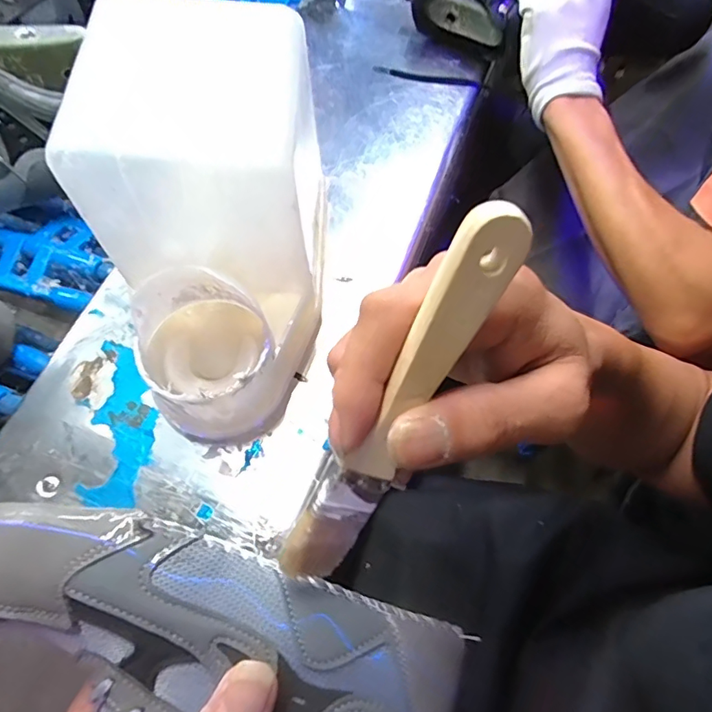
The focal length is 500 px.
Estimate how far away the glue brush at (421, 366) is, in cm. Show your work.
Edges: (515, 205), (292, 577)
Real size across the view ≈ 15.3 cm
Size in the image = √((515 − 292)² + (577 − 205)²) = 434 px
Distance from the camera = focal length × real size ÷ size in the image = 500 × 15.3 ÷ 434 = 17.6 cm
